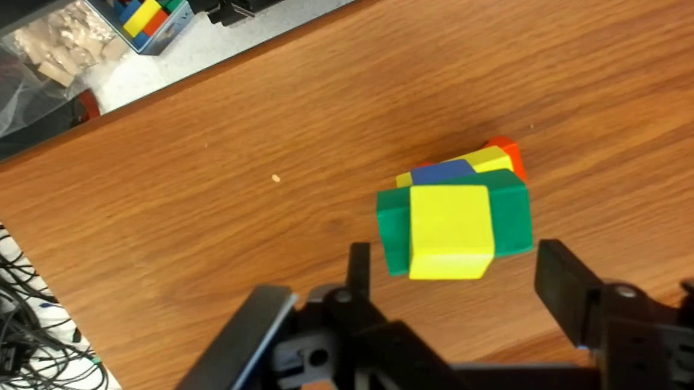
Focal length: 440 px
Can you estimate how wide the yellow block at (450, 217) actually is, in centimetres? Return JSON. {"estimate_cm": 3.0}
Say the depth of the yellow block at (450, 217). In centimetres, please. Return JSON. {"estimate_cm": 16.6}
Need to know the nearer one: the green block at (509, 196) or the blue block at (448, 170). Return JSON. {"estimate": "green block"}
